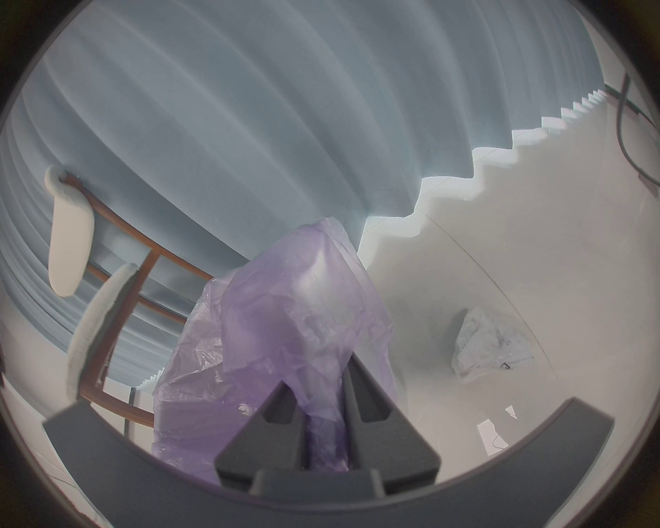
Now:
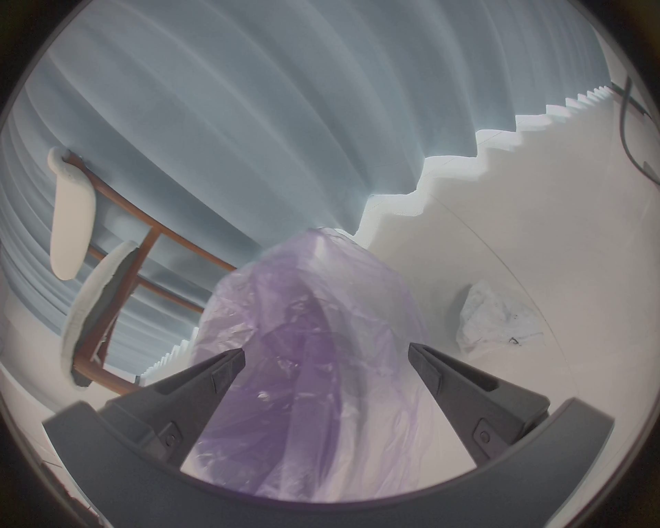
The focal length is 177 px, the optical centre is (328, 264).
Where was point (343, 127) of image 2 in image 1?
[342, 152]
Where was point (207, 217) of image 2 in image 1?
[205, 238]
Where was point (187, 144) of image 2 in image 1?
[185, 168]
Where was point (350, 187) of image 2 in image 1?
[348, 211]
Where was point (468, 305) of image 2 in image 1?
[463, 333]
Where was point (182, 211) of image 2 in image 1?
[180, 232]
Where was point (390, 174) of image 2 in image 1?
[387, 197]
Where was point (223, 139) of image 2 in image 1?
[222, 162]
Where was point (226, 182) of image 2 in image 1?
[224, 206]
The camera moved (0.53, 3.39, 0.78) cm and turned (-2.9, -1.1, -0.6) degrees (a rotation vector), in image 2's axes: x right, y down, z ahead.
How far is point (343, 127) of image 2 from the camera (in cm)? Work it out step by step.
Match in image 1: (342, 152)
Lens distortion: too large to triangulate
Depth ≈ 31.2 cm
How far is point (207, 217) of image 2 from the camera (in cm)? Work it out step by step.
Match in image 1: (205, 238)
Lens distortion: too large to triangulate
Depth ≈ 43.6 cm
